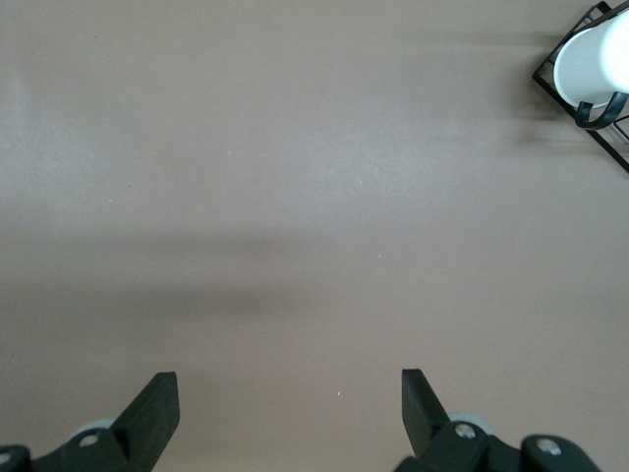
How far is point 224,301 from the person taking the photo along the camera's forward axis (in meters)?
0.569

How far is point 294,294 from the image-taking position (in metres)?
0.569

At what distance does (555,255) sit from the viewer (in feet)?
1.862

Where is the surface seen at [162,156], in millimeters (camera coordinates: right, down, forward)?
(-221, -116, 543)

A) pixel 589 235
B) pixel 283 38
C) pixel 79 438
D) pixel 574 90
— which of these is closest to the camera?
pixel 79 438

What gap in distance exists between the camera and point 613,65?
0.392 metres

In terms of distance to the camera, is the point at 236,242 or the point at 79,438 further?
the point at 236,242

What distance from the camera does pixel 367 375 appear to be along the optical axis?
1.921ft

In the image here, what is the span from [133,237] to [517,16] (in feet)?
2.073

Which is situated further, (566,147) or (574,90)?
(566,147)

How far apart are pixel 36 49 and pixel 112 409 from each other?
537 millimetres

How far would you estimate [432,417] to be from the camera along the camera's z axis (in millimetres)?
114

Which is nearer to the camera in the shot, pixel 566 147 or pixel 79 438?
pixel 79 438

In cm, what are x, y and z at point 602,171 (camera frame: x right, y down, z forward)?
(42.1, -9.7, 55.4)

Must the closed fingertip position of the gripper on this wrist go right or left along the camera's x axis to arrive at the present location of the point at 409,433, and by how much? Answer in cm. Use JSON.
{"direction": "right", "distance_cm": 4.5}

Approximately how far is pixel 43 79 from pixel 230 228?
1.090ft

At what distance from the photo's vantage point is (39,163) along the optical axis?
0.541 meters

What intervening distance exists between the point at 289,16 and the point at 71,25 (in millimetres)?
302

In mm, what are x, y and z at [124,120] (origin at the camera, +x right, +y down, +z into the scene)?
(-274, -166, 536)

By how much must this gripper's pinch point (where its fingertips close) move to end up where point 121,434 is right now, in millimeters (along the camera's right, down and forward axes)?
(-47, -1, -52)

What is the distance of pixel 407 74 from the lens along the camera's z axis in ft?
1.752

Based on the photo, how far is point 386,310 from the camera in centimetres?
57.4

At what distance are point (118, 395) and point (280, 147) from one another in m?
0.455

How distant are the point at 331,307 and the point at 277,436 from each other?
0.740 feet

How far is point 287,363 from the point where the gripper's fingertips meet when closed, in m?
0.440

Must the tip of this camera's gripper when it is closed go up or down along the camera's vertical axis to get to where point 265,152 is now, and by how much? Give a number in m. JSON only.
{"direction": "up", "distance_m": 0.181}

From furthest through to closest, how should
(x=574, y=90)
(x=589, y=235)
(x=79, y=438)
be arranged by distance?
(x=589, y=235) → (x=574, y=90) → (x=79, y=438)
